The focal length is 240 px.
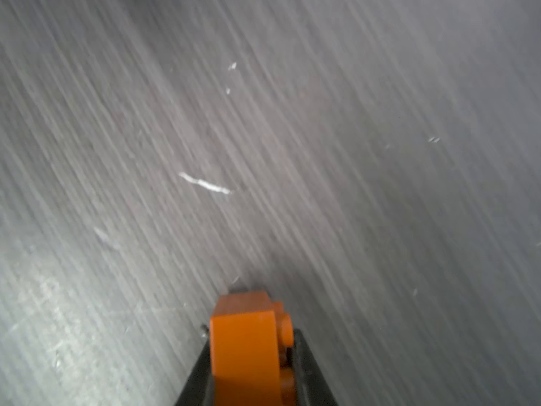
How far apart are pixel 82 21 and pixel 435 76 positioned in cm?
18.2

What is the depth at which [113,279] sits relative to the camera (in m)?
0.10

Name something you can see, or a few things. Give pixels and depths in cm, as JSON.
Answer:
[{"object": "orange brick", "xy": [245, 343], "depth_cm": 6.9}]

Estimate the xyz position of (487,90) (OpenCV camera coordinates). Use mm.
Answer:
(124, -60, 142)

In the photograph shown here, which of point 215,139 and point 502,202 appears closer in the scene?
point 215,139

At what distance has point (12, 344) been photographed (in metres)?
0.09

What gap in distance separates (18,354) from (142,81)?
11.4cm

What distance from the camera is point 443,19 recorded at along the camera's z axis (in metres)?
0.14

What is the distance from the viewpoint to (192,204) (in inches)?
4.20

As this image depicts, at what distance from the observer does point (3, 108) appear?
0.10 m

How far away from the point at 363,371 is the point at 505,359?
75mm

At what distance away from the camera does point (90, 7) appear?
11.1 centimetres

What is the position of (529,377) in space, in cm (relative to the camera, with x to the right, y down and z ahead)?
(12.7, 7.9, 12.2)

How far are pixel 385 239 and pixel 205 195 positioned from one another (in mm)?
88

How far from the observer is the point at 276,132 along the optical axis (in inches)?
4.62

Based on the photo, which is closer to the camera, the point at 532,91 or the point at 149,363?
the point at 149,363

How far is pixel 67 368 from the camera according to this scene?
0.09 meters

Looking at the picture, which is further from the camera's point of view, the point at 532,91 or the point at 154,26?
the point at 532,91
